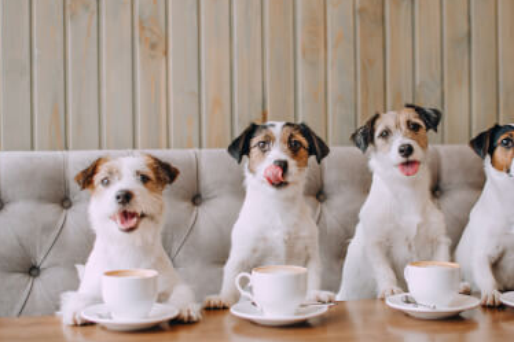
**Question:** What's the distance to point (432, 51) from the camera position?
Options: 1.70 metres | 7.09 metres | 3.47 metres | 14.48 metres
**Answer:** 1.70 metres

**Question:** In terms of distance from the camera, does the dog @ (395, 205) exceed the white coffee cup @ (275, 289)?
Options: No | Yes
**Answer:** Yes

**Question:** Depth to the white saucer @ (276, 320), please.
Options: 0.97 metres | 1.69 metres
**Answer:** 0.97 metres

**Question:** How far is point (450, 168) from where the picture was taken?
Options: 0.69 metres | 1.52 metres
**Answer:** 1.52 metres

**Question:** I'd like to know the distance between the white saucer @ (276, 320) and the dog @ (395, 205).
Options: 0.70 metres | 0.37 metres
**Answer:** 0.37 metres

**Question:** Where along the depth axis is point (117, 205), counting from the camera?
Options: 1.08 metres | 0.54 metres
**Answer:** 1.08 metres

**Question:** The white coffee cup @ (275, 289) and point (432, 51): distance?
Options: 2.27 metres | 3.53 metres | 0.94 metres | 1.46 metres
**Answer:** 0.94 metres

